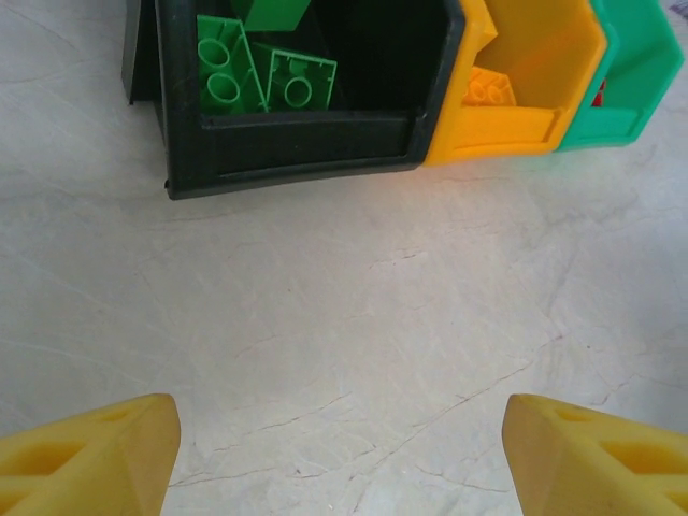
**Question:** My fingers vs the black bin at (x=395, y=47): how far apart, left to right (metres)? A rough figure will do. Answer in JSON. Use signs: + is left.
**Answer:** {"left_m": -0.03}

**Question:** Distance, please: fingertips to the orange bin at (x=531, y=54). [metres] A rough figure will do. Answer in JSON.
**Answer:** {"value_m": 0.27}

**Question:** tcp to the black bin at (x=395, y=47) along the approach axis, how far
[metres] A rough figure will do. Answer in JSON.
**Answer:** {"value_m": 0.15}

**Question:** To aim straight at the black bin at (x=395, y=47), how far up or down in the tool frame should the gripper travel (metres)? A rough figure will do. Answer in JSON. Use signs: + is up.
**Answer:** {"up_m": 0.08}

